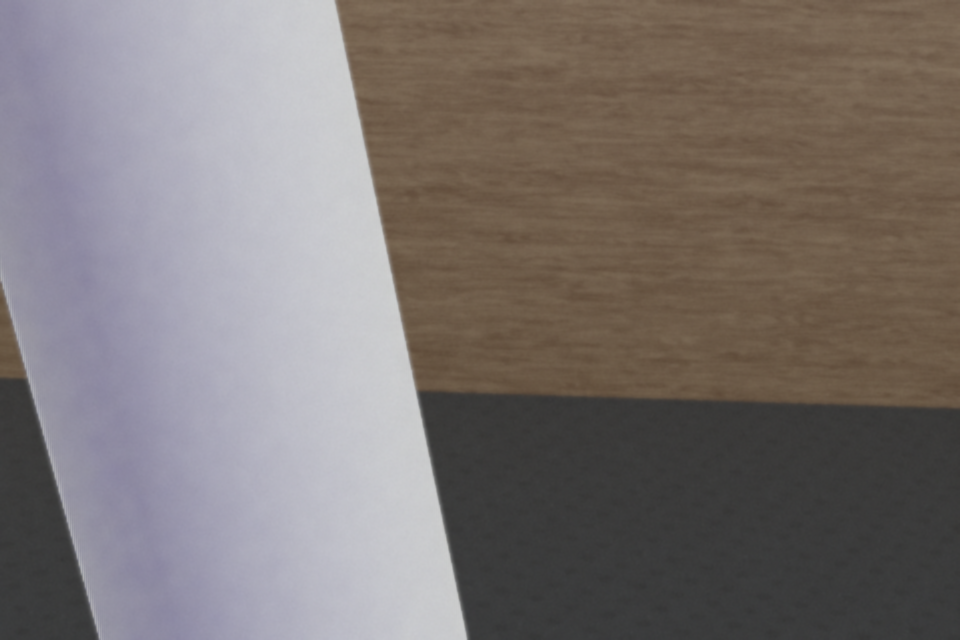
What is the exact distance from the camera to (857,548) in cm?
298.1

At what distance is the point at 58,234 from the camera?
1.308 feet

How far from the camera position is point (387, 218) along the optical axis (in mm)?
3553

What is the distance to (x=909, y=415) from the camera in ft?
11.60

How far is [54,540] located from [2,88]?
2668 mm

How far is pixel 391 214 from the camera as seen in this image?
11.649 ft

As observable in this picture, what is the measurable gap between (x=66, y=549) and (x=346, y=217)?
261.9 centimetres

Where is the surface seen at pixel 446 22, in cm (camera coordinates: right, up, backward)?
(-5.6, 49.4, -344.9)

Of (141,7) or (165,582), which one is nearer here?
(141,7)

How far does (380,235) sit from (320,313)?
0.03 metres

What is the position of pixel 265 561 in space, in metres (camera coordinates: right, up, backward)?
(-0.043, -0.049, -0.419)

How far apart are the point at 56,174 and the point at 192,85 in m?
0.03

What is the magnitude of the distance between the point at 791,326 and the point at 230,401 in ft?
10.50

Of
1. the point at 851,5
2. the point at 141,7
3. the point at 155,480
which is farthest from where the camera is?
the point at 851,5

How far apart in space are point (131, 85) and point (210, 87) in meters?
0.01

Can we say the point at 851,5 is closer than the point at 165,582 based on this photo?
No

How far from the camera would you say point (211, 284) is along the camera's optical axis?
1.310ft

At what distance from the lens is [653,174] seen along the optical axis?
3.50 meters

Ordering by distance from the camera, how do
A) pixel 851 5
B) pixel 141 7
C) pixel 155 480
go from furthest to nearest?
pixel 851 5, pixel 155 480, pixel 141 7

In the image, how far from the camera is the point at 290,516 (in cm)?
41.6

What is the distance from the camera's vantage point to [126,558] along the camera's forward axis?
0.42 meters

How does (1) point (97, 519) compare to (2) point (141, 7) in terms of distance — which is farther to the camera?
(1) point (97, 519)

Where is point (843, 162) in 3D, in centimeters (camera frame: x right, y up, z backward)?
(60.6, 26.3, -346.8)
